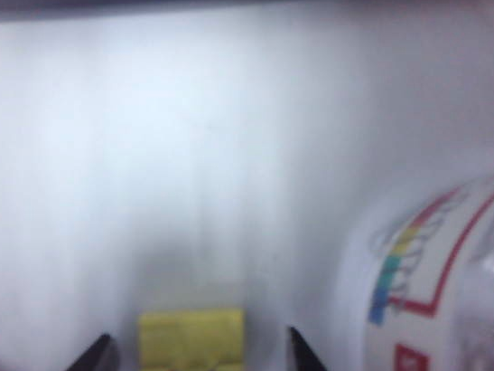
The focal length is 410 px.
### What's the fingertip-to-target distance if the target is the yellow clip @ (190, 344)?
About 0.2 inches from the yellow clip @ (190, 344).

